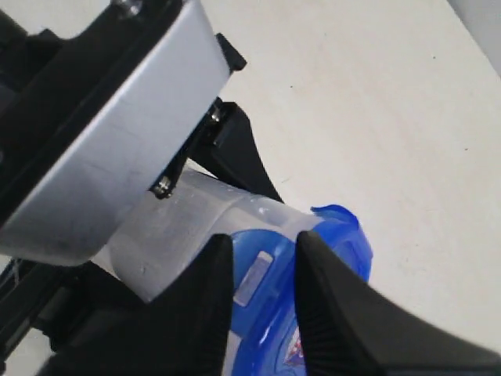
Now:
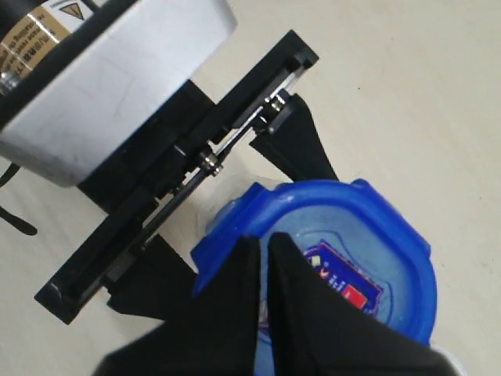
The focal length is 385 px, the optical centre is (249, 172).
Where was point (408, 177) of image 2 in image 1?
[355, 167]
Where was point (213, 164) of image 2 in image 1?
moved
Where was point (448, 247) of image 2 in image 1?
[389, 239]
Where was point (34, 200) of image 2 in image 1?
out of view
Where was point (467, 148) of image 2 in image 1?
[412, 136]
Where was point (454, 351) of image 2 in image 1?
hidden
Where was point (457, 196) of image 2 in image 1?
[400, 186]
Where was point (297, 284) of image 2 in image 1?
on the gripper
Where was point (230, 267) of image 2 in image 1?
on the gripper
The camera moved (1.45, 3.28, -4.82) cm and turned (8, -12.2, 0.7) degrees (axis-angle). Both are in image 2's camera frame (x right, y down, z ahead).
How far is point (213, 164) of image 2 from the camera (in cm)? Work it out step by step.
In image 1: it moved, so can't triangulate
Depth ≈ 16.5 cm
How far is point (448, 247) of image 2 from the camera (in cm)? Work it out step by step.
In image 1: (389, 239)
Lens distortion: small
Without the rotation = (389, 239) rotated by (-8, 12.2, -0.7) degrees = (500, 305)
Parallax in y = 305 − 247 = 58 px
Pixels from centre = 305 − 172 = 133 px
Depth = (focal length × move down − pixels from centre × move ahead) ÷ parallax = (385 × 3.28 − 133 × (-4.82)) ÷ 58 = (1262.8 − (-641.06)) ÷ 58 = 1903.86 ÷ 58 = 32.8 cm
